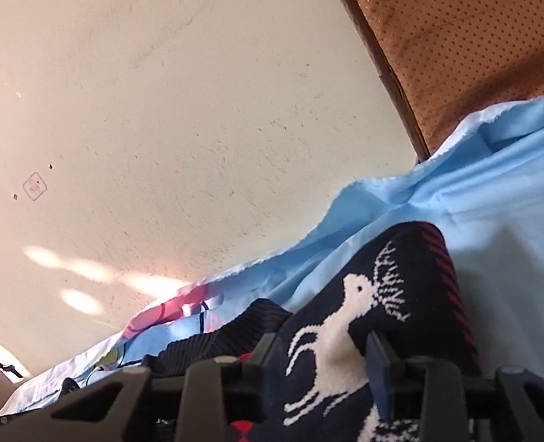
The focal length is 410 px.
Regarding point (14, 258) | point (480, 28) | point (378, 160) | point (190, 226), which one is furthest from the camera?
point (14, 258)

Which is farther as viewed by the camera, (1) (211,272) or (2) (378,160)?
(1) (211,272)

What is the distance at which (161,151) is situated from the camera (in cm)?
32.2

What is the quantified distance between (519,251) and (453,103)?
113 mm

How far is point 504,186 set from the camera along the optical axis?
0.214 m

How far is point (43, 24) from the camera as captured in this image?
0.307m

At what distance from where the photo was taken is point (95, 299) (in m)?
0.412

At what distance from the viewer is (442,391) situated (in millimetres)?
73

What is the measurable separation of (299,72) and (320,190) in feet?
0.284

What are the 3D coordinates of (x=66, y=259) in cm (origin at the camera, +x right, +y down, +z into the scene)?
(-22.3, 3.7, 40.1)

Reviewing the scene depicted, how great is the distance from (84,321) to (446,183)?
0.406 meters

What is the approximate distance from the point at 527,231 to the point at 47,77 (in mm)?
394

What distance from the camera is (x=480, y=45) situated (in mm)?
212

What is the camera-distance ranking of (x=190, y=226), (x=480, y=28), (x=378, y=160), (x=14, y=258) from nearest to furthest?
(x=480, y=28) → (x=378, y=160) → (x=190, y=226) → (x=14, y=258)

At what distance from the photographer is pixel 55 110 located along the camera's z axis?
0.335 m

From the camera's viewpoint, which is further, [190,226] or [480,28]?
[190,226]

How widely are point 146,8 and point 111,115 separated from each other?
9.3 cm

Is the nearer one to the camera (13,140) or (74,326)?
(13,140)

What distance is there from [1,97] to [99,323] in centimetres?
26.9

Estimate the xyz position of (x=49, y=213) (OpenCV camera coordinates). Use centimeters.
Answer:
(-23.2, -1.1, 38.4)

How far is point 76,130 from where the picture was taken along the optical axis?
337mm

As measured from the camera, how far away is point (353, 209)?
292 mm

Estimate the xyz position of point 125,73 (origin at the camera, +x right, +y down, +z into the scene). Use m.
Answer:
(-0.121, -0.119, 0.304)
